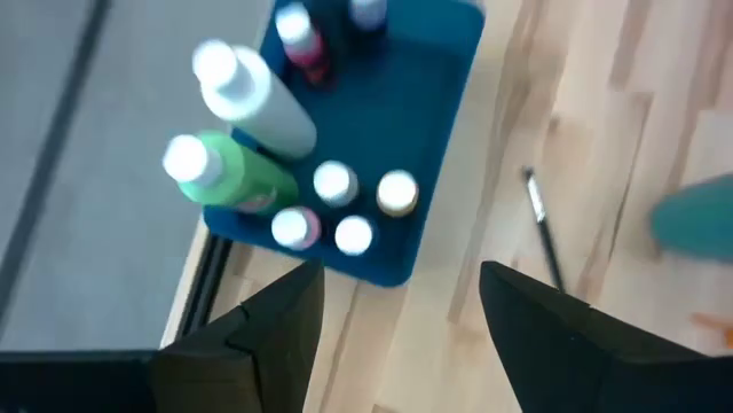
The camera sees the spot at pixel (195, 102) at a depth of 128.5 cm.
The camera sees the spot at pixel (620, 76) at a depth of 36.2 cm.
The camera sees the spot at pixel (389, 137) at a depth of 37.6 cm.
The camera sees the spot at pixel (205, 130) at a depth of 127.3 cm.
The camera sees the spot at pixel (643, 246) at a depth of 34.7 cm.
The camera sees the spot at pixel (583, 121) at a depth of 36.1 cm.
